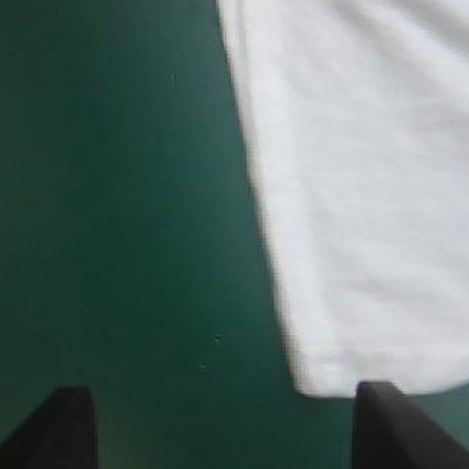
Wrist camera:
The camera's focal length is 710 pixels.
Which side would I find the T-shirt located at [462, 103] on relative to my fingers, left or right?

That's right.

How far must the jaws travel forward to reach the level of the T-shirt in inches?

9.3 in along the approach axis.

